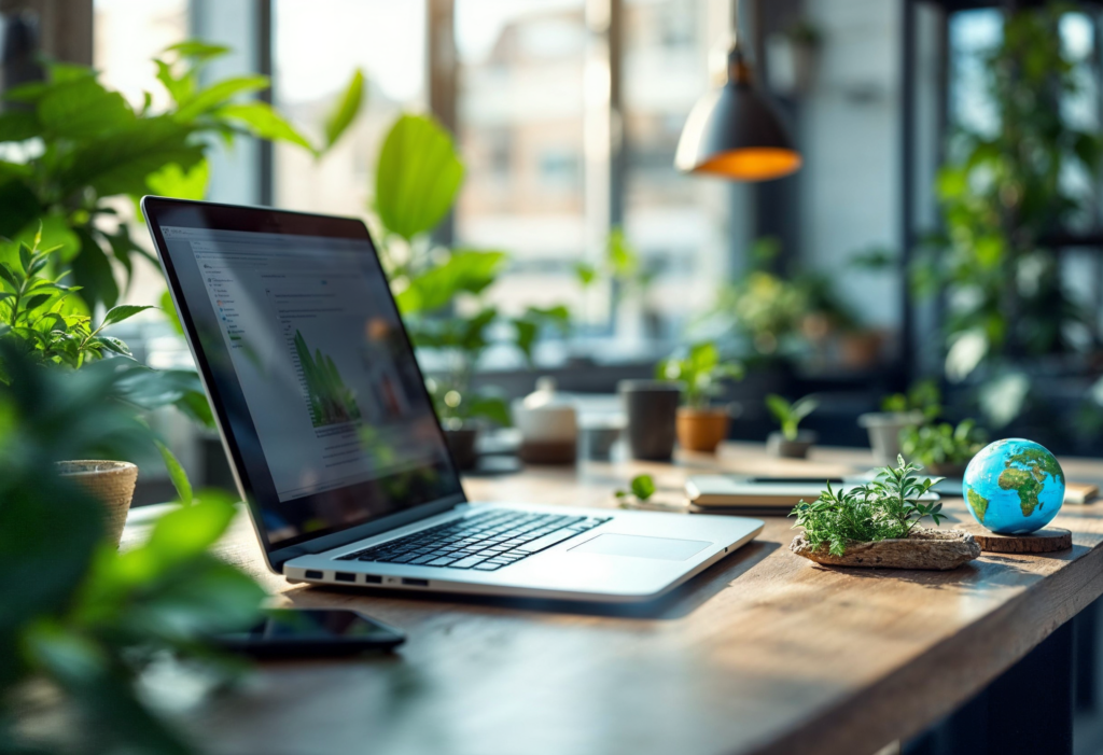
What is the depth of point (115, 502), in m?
0.783
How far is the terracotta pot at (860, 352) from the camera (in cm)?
476.6
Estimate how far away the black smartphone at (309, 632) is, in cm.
60.5
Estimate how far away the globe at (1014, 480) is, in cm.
91.2
